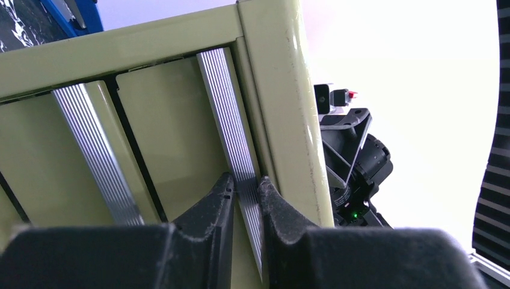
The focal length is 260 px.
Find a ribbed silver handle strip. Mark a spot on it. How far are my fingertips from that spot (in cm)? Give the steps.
Where the fingertips would meet: at (246, 178), depth ~ 14.9 cm
Ribbed silver handle strip: at (71, 96), depth ~ 11.4 cm
Ahead = object depth - fingertip depth = 11.4 - 14.9 = -3.5 cm
Right of the fingertips ~ -7.7 cm
Down from the fingertips ~ -4.0 cm
Straight-line distance = sqrt(ahead**2 + right**2 + down**2) = sqrt((-3.5)**2 + (-7.7)**2 + (-4.0)**2) = 9.4 cm
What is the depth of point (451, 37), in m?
0.62
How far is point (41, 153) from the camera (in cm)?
12.7
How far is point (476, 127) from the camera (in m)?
0.69
